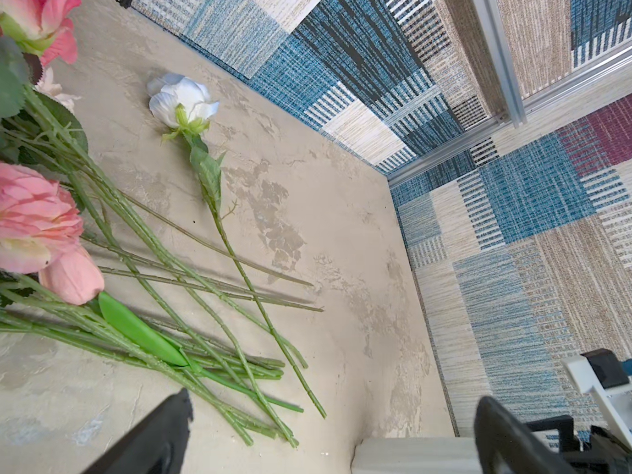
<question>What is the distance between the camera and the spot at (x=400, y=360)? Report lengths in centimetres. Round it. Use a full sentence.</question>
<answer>The z-distance from the camera to the spot at (x=400, y=360) is 65 cm.</answer>
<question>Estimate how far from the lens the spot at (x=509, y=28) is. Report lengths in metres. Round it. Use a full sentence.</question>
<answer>The distance from the camera to the spot at (x=509, y=28) is 0.57 m.</answer>
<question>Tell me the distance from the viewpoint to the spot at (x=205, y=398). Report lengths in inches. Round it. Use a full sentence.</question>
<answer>In camera coordinates, the spot at (x=205, y=398) has a depth of 12 in.</answer>
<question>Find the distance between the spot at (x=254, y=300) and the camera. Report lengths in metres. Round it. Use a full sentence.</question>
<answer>The distance from the camera to the spot at (x=254, y=300) is 0.41 m.</answer>
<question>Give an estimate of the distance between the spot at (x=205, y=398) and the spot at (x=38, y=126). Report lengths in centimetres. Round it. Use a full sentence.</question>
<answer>From the spot at (x=205, y=398) to the spot at (x=38, y=126) it is 25 cm.</answer>
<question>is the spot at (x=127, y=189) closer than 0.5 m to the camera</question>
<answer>yes</answer>
